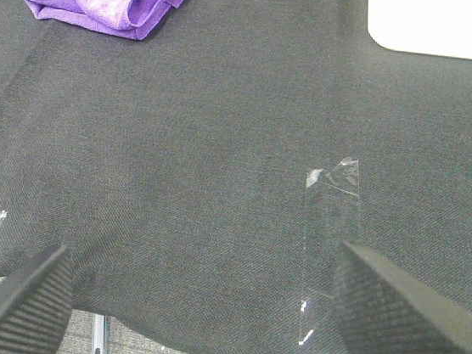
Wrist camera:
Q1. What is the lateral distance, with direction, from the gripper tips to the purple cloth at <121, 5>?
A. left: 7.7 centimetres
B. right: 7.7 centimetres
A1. A. left: 7.7 centimetres

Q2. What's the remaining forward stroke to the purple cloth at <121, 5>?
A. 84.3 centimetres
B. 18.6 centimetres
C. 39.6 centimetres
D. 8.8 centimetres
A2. C. 39.6 centimetres

